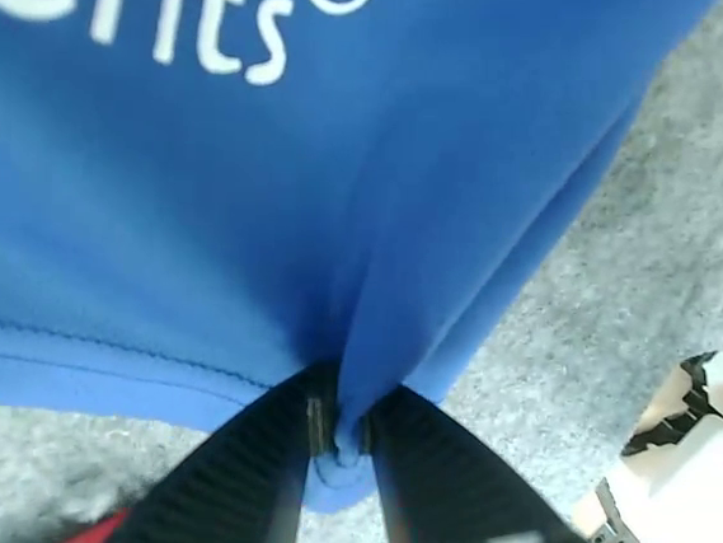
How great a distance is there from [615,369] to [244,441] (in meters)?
0.135

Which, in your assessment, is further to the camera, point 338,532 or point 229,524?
point 338,532

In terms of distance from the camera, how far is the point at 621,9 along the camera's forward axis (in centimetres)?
11.1

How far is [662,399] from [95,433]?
0.197 meters

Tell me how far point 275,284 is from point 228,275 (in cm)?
1.1

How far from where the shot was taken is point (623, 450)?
226mm

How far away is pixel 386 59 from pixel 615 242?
0.284 ft

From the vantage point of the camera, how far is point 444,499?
0.296 feet

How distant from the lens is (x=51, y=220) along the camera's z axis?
100mm

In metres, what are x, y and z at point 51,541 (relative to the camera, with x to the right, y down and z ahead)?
(-0.078, 0.068, 0.145)

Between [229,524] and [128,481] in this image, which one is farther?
[128,481]

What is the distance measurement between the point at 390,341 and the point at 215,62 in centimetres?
6.9

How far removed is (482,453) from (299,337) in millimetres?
53

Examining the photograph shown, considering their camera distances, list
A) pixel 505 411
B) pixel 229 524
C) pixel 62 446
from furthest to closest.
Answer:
pixel 505 411 > pixel 62 446 > pixel 229 524

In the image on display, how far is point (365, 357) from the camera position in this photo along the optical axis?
0.132m

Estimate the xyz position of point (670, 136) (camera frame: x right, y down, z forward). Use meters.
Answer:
(0.077, -0.034, 0.142)

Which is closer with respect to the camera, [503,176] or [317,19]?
[317,19]

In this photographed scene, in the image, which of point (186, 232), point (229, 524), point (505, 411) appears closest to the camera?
point (229, 524)

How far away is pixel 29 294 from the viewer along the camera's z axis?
10.6 centimetres

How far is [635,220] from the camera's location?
154 millimetres

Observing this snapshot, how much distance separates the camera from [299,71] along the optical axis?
104 mm

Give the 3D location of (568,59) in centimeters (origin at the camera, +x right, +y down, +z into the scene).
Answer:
(4.1, -4.2, 11.4)

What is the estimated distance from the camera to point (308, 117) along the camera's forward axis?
10.9cm
